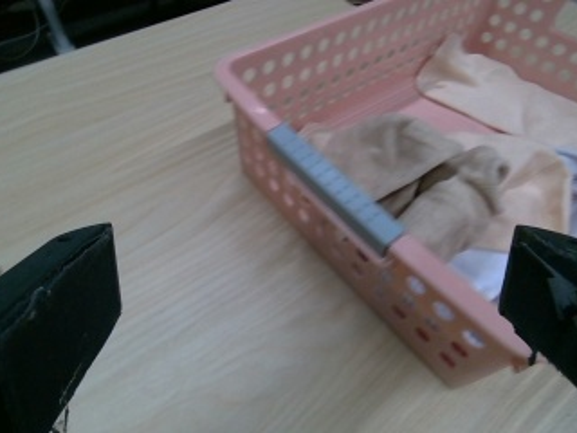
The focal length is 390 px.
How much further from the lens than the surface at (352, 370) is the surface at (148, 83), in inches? By about 5.5 inches.
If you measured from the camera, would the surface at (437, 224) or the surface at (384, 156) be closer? The surface at (437, 224) is closest.
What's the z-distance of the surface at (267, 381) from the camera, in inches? Estimated at 7.8 inches.
